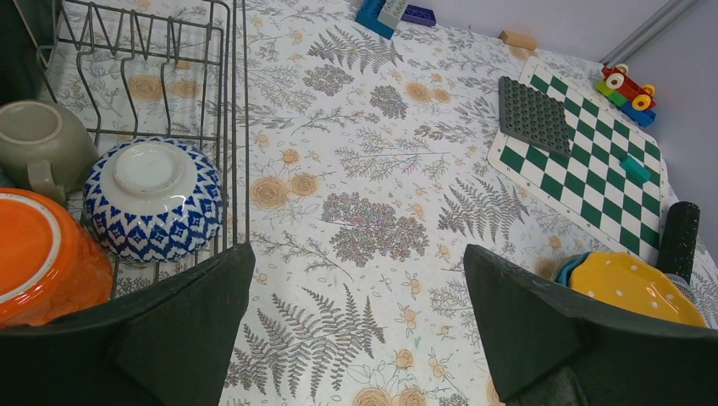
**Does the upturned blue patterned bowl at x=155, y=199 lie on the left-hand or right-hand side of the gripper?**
Left

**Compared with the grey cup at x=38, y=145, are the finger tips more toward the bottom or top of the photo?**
Bottom

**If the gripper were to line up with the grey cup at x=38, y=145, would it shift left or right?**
Left

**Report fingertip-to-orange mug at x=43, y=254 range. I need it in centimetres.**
About 19.4 cm

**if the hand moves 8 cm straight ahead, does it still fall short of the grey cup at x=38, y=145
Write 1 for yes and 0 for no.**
1

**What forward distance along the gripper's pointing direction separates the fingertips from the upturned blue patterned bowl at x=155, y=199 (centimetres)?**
About 10.2 cm

